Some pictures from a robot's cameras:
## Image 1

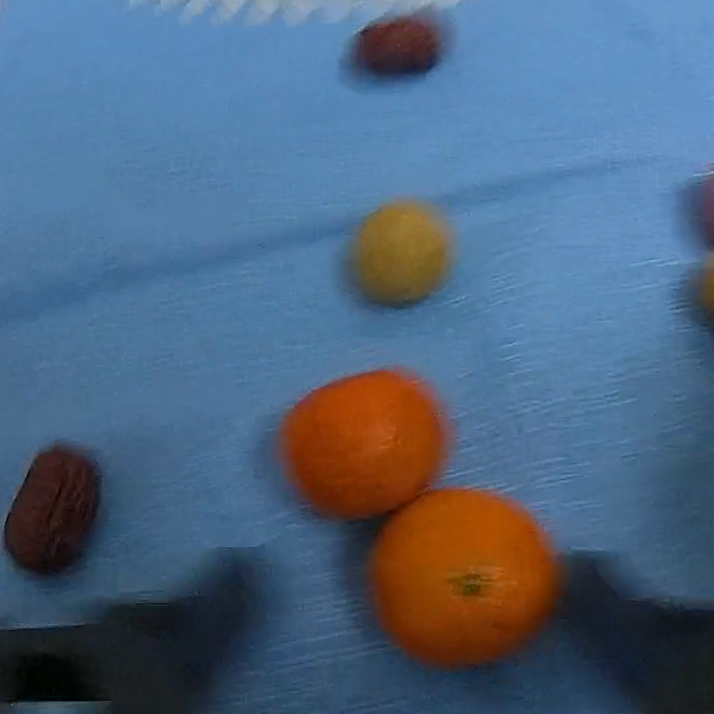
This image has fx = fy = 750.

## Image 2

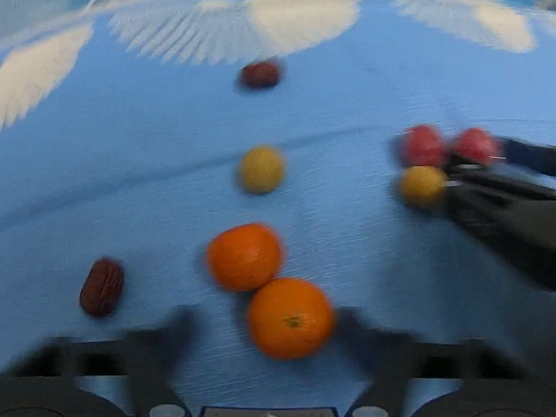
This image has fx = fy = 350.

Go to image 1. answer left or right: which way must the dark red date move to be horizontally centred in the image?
Right.
